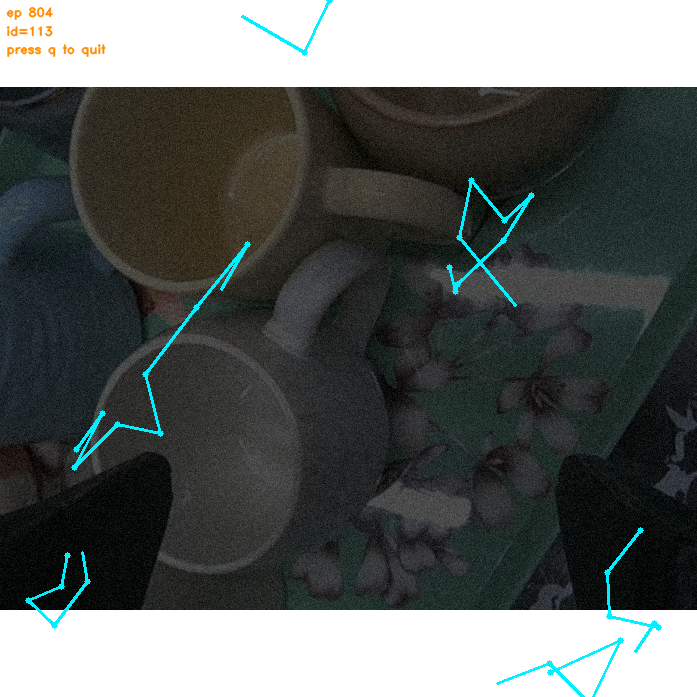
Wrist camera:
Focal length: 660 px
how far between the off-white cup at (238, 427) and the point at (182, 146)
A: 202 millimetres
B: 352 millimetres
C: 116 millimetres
C: 116 millimetres
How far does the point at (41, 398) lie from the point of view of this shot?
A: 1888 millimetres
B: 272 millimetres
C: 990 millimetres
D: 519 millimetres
B: 272 millimetres
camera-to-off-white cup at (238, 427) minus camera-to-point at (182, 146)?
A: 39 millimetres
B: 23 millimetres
A: 39 millimetres
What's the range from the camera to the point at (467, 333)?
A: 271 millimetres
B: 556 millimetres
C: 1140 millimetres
A: 271 millimetres
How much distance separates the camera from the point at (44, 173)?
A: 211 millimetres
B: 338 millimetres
B: 338 millimetres
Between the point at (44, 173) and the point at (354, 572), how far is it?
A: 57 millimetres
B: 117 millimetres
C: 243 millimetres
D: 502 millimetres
C: 243 millimetres
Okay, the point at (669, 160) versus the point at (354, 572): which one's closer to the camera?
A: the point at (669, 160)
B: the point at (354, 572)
A: the point at (669, 160)
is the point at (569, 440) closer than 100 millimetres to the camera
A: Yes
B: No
B: No
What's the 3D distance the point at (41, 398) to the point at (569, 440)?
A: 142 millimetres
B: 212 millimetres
B: 212 millimetres
